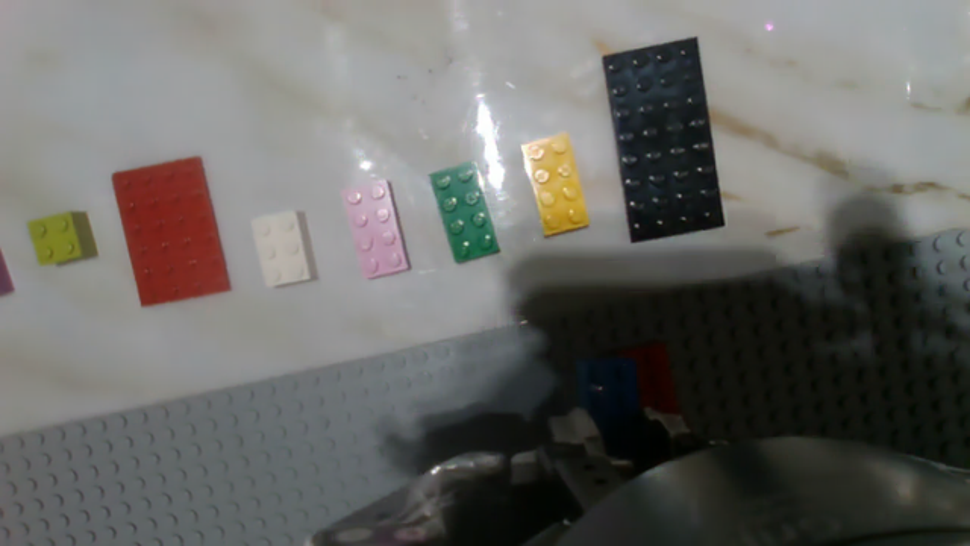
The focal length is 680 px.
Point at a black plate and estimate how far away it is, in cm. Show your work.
Pixel: (664, 140)
Edge pixels: (649, 47), (679, 235)
Apparent size = √((679 − 649)² + (235 − 47)²) = 190 px
Physical size ≈ 6.4 cm
Depth = focal length × physical size ÷ apparent size = 680 × 6.4 ÷ 190 = 22.9 cm
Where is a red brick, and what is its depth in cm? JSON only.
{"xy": [653, 376], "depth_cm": 23.3}
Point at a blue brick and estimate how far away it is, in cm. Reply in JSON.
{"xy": [610, 384], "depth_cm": 21.0}
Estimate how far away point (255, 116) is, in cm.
24.0
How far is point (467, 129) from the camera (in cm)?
23.8
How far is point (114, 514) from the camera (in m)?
0.253
